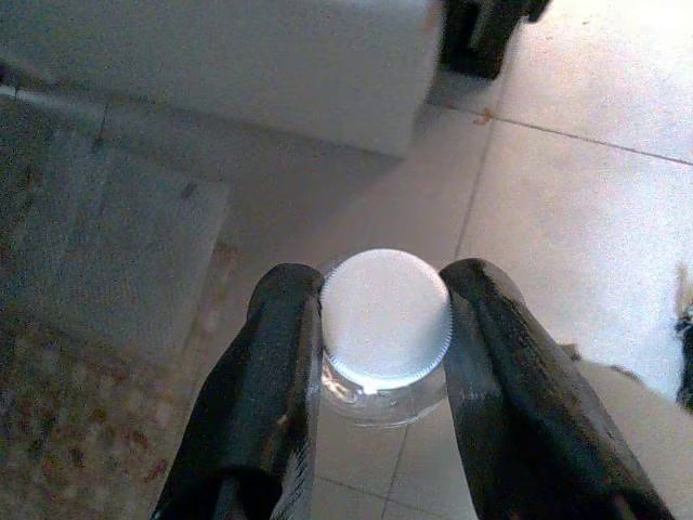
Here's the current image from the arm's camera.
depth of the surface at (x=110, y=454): 27.4in
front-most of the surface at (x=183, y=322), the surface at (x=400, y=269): the surface at (x=400, y=269)
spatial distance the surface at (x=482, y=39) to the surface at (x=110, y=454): 31.4in
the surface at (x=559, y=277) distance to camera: 24.0in
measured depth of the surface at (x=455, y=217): 24.6in
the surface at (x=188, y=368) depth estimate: 26.6in
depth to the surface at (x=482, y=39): 20.3in
